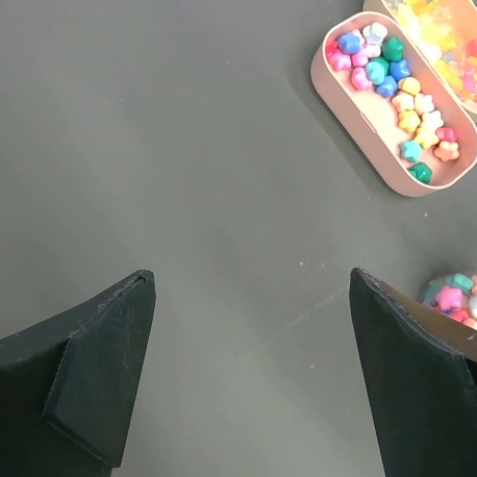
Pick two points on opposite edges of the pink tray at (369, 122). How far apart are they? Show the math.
Actual size ≈ 10.7 cm
Edge pixels: (352, 136), (434, 74)
Apparent size = sqrt((434 - 352)^2 + (136 - 74)^2) = 103 px
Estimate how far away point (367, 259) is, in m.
0.398
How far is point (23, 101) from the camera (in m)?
0.354
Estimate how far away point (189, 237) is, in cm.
36.3
